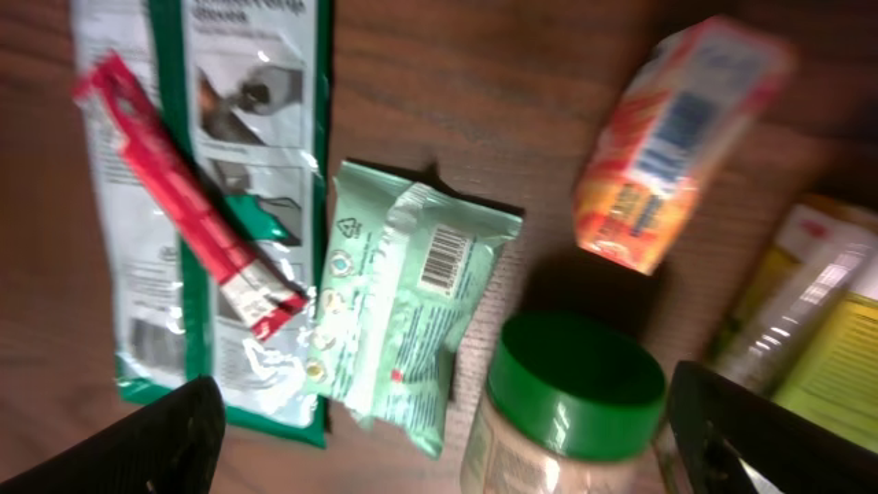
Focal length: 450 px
What is the current distance between the fingertips and the green packet @ x=416, y=240 in millimeters?
Roughly 103 mm
